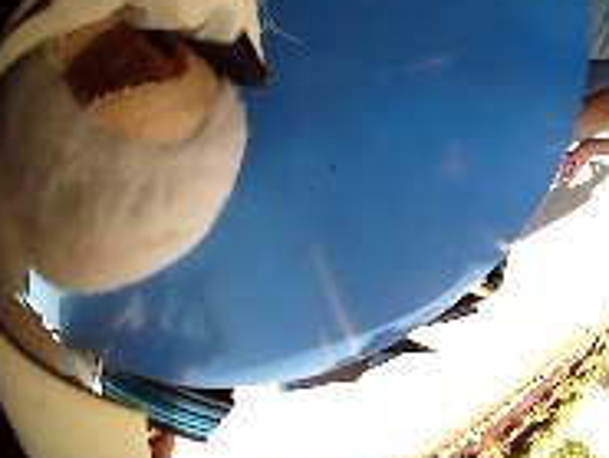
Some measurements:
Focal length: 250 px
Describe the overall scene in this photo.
A large, smooth blue surface with a curved edge fills much of the view, with a rounded off-white object holding tan and brown areas at the upper left. Beyond the blue surface, the lower right is very bright and washed out, with some yellow-green and brown at the corner. Part of what looks like a person's hand or arm shows at the right edge.

Estimate the real-world distance between the surface at x=525, y=146 and the surface at x=238, y=235. Roughly is fine. Spell it out.
Three hundred seventy-seven millimetres.

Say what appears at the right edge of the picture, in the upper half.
what looks like a person's hand or arm

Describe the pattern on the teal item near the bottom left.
teal and dark stripes

What's the as-the-crow-flies distance from the point at x=406, y=410 to the surface at x=228, y=268? Roughly is fine. Spell it out.
Three thousand ten millimetres.

For this image, determine the depth of the surface at x=228, y=268. Roughly is fine. Spell it out.
Two hundred fifty-four millimetres.

